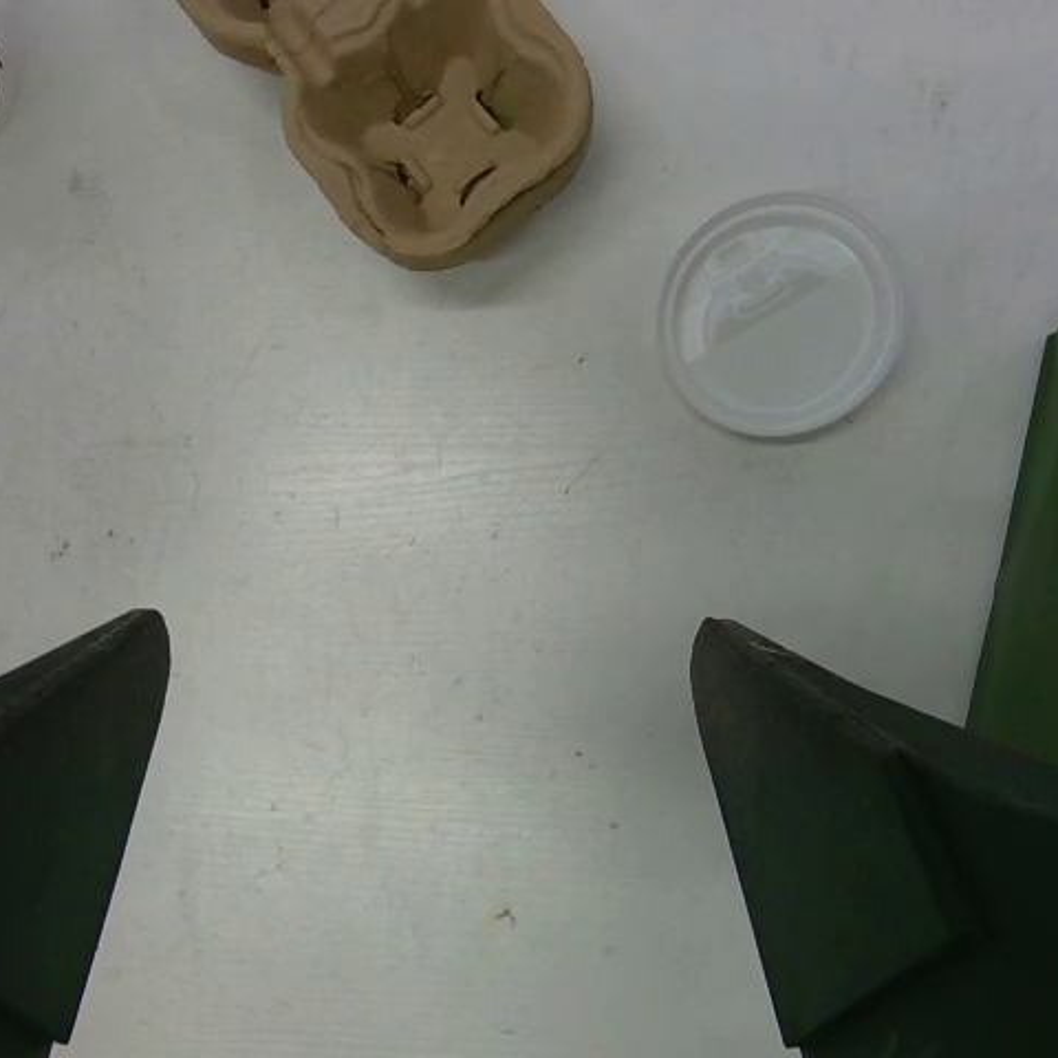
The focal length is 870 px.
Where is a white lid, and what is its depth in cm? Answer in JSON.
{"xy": [783, 298], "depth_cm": 34.8}
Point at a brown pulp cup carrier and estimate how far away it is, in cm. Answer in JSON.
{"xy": [435, 115], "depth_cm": 36.4}
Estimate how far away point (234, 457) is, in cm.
39.7
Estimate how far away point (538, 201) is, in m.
0.329
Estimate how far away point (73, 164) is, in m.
0.413
